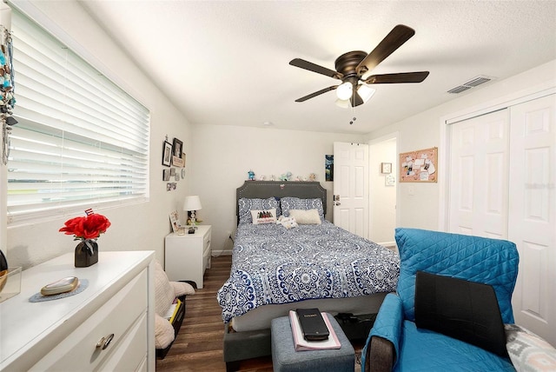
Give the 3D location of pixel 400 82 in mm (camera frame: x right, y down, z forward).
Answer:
(966, -822, 1604)

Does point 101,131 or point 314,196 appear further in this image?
point 314,196

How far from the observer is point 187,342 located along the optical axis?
1.68 m

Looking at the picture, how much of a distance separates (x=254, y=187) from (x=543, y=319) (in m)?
3.59

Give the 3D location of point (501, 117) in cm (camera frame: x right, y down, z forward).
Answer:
(234, -71, 212)

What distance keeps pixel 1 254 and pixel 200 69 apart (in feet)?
5.99

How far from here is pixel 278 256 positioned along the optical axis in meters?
1.80

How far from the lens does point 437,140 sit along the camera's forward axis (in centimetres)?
273

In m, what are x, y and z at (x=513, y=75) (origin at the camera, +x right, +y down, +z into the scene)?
(2.29, -1.08, 1.97)

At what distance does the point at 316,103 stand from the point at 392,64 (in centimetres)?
104

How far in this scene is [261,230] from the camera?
2.83 meters

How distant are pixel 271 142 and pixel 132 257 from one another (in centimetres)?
319

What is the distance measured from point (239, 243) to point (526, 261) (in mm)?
2774

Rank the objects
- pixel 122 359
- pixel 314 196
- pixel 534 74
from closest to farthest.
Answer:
pixel 122 359, pixel 534 74, pixel 314 196

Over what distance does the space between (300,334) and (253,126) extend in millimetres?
3321

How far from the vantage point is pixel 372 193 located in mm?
4285

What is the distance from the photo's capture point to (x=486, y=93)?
221cm

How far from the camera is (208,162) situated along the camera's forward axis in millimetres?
3752

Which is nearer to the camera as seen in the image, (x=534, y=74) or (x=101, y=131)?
(x=101, y=131)

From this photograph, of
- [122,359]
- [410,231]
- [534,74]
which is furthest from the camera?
[534,74]

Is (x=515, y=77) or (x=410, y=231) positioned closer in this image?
(x=410, y=231)

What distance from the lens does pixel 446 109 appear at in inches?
103

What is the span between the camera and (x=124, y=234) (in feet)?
5.51
